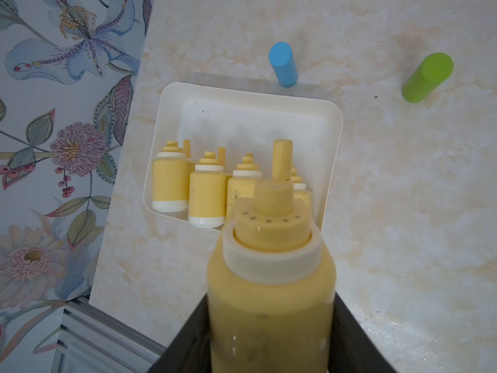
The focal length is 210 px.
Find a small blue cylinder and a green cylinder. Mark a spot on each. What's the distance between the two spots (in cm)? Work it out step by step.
Small blue cylinder: pixel (283, 64), depth ≈ 25.6 cm
Green cylinder: pixel (427, 77), depth ≈ 21.8 cm
Offset across the image ≈ 15.2 cm
Depth offset = 25.6 - 21.8 = 3.8 cm
Straight-line distance = √(offset across the image² + depth offset²) = √(15.2² + 3.8²) = 15.7 cm
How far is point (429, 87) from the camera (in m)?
0.23
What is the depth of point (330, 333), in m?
0.08
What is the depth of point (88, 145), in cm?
38.6
